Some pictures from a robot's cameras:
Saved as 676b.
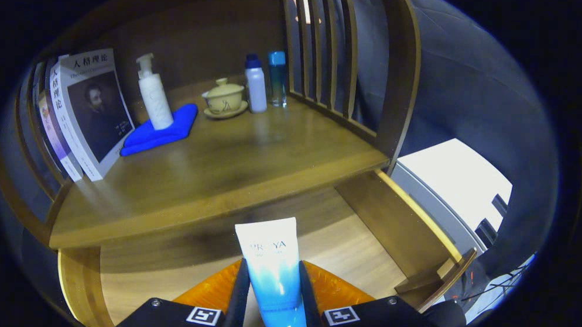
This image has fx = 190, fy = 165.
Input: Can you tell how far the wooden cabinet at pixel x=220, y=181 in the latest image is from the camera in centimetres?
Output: 19.4 centimetres
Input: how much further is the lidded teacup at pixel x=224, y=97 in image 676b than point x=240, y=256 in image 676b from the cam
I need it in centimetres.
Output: 8.4 centimetres
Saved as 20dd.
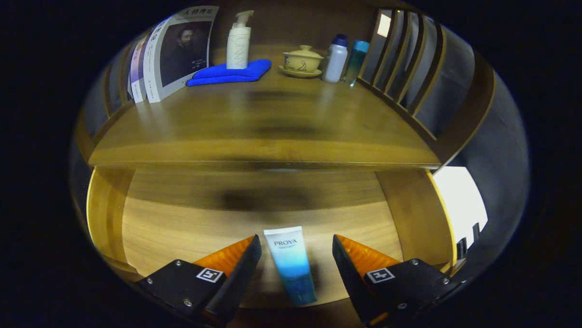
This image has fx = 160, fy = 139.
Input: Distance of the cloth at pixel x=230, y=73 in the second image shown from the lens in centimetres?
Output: 21.2 centimetres
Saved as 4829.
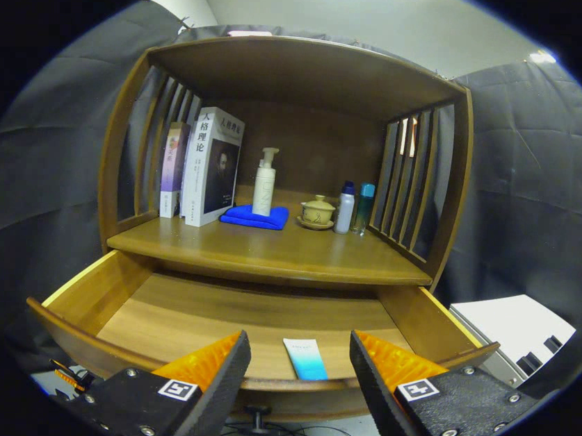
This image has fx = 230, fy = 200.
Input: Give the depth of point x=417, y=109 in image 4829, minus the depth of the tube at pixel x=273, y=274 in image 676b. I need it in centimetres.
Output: 29.1 centimetres
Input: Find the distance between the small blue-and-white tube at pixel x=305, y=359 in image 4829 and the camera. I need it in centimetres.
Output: 23.3 centimetres
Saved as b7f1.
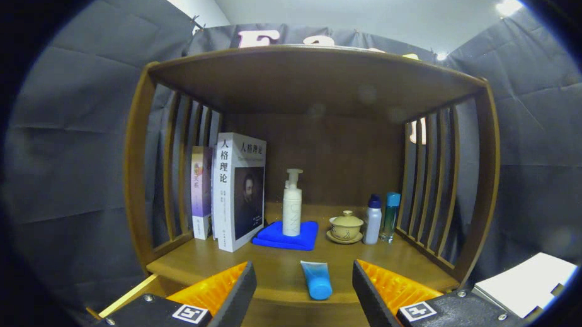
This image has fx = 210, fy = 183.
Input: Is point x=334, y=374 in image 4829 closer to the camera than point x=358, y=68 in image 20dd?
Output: yes
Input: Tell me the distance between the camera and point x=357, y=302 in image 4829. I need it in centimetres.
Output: 40.8 centimetres
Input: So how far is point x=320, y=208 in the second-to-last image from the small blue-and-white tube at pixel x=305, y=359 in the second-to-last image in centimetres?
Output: 35.5 centimetres
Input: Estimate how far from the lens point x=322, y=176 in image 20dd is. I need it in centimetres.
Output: 25.0 centimetres
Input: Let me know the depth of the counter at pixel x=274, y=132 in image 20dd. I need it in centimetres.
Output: 13.5 centimetres
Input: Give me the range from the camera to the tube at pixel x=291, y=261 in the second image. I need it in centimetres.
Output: 14.5 centimetres
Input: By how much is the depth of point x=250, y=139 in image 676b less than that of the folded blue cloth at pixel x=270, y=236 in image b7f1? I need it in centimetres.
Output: 15.4 centimetres
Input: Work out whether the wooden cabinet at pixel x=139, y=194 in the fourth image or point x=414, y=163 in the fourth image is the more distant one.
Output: point x=414, y=163 in the fourth image
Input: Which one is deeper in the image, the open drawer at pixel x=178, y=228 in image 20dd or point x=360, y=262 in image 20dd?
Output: the open drawer at pixel x=178, y=228 in image 20dd
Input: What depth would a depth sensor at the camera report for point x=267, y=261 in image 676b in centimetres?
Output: 12.1 centimetres
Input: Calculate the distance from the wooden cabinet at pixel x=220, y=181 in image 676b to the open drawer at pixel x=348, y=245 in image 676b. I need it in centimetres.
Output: 20.1 centimetres
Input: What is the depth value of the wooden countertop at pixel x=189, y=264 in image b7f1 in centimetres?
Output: 29.3 centimetres
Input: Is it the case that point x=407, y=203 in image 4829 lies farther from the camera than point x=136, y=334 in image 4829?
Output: yes
